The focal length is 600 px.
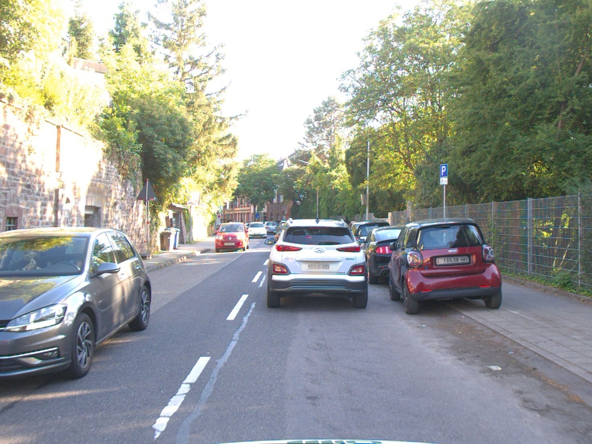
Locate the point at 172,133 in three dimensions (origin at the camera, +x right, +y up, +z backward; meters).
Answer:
(-5.36, 3.68, -26.04)

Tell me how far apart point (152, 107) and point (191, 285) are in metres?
12.6

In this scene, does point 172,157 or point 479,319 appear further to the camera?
point 172,157

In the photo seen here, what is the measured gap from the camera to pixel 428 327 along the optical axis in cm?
882

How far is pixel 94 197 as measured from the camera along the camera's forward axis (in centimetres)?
1829

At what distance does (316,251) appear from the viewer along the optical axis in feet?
32.7

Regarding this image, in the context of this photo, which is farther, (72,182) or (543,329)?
(72,182)

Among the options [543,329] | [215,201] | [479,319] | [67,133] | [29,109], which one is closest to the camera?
[543,329]

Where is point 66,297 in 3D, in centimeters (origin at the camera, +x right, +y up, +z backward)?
(-220, -69, -575)

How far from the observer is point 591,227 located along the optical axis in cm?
1111

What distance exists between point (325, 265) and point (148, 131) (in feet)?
53.7

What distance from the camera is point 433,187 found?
79.1ft

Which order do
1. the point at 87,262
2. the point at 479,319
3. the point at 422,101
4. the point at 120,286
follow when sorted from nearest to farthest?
the point at 87,262
the point at 120,286
the point at 479,319
the point at 422,101

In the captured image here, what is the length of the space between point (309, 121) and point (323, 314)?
68403 millimetres

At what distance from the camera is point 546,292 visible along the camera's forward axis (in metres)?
12.1

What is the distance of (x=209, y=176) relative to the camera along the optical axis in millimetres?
48637

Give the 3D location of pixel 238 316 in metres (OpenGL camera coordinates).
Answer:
(-0.93, -1.44, -9.57)

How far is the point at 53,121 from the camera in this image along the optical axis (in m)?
14.9

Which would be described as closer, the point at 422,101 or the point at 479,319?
the point at 479,319

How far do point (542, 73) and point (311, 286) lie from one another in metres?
10.1

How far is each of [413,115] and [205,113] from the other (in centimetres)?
2802

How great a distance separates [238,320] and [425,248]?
339cm

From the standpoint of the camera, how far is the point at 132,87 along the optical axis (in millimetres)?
26059
